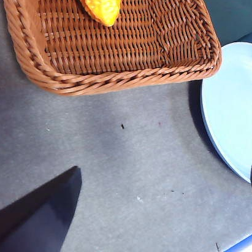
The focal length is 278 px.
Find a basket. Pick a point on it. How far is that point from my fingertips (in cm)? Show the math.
Where the fingertips would meet: pixel (169, 171), depth ≈ 12.3 cm
Basket: pixel (120, 78), depth ≈ 22.9 cm
Ahead = object depth - fingertip depth = 22.9 - 12.3 = 10.6 cm
Right of the fingertips ≈ -4.0 cm
Down from the fingertips ≈ -5.2 cm
Total distance = sqrt(ahead^2 + right^2 + down^2) = sqrt(10.6^2 + (-4.0)^2 + (-5.2)^2) = 12.5 cm
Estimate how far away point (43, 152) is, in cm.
24.4
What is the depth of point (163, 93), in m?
0.326
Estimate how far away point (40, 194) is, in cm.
9.5
